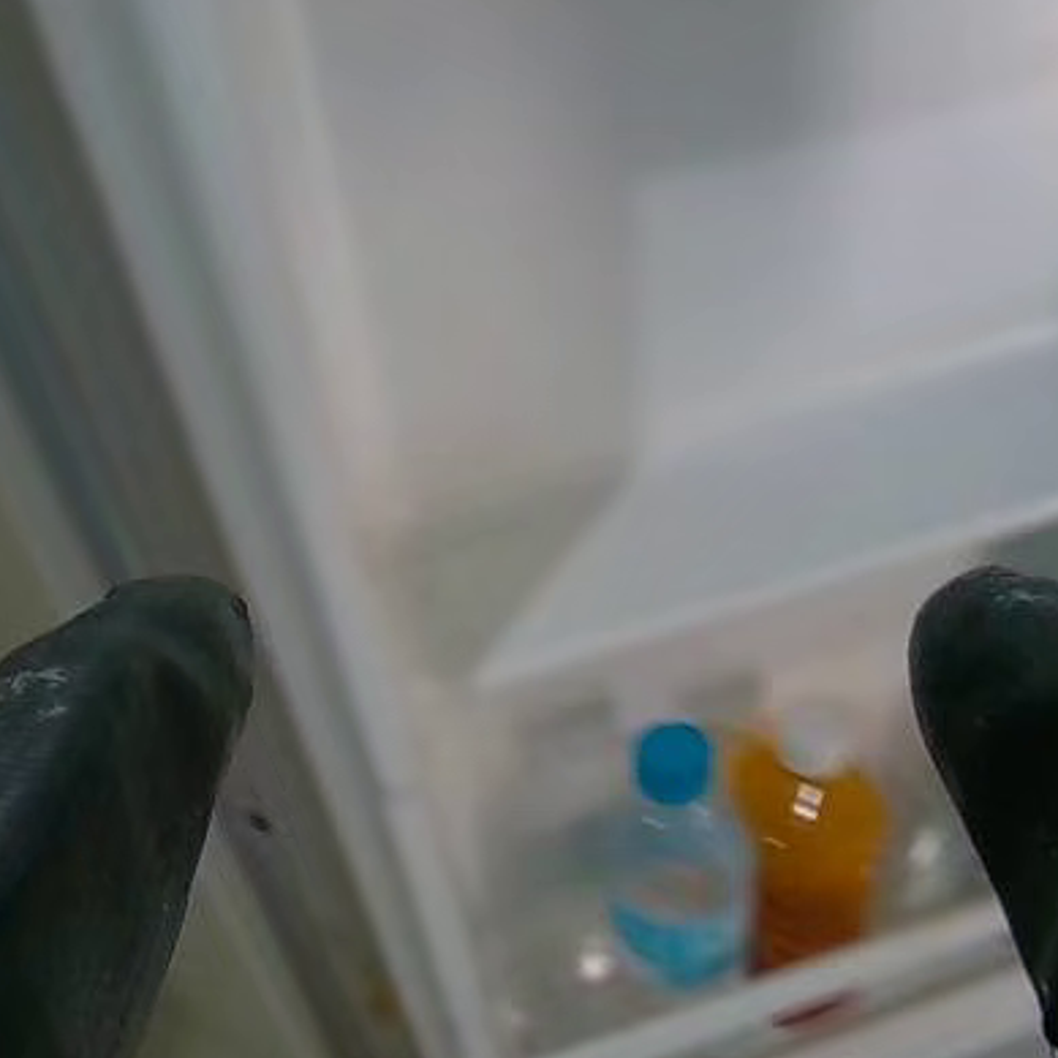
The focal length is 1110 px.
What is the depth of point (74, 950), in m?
0.067
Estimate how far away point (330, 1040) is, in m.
0.565
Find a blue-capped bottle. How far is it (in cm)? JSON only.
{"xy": [684, 860], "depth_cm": 43.1}
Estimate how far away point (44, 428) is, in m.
0.296
